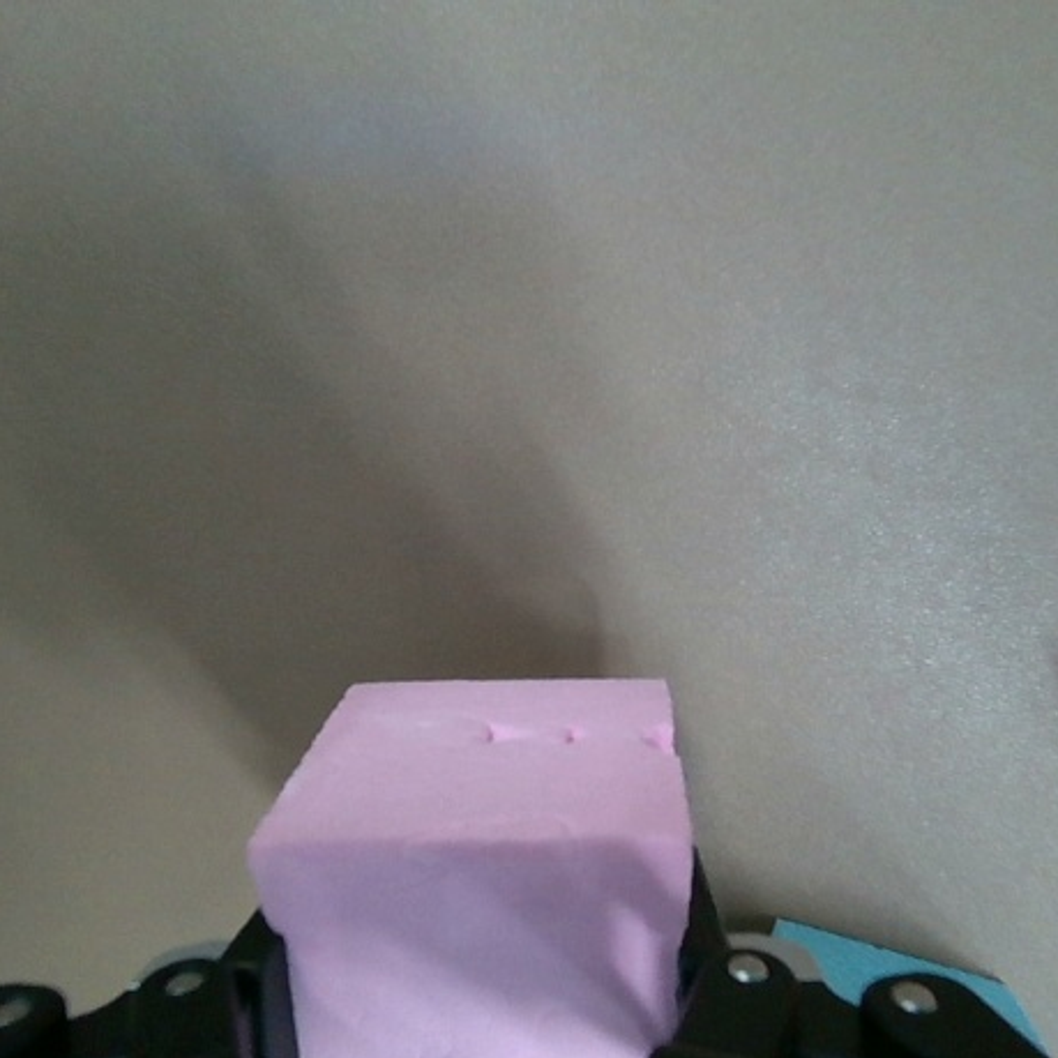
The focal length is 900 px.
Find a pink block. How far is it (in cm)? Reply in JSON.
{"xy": [471, 858], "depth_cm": 11.9}
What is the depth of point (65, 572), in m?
0.202
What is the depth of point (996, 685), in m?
0.196
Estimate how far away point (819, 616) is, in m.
0.195
